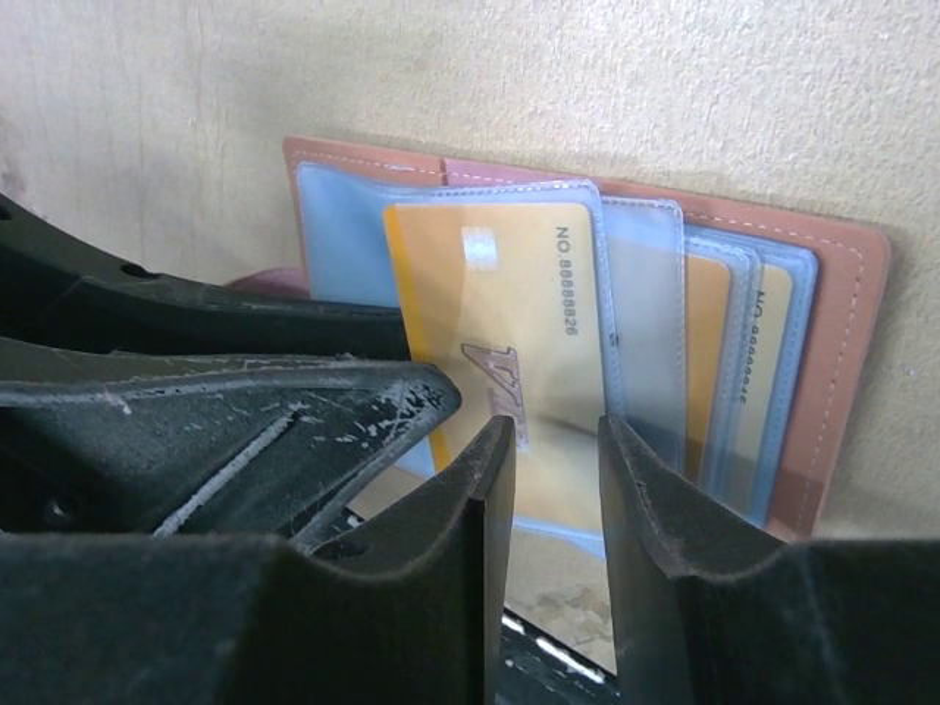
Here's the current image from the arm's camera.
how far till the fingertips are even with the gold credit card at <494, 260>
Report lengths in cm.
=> 3
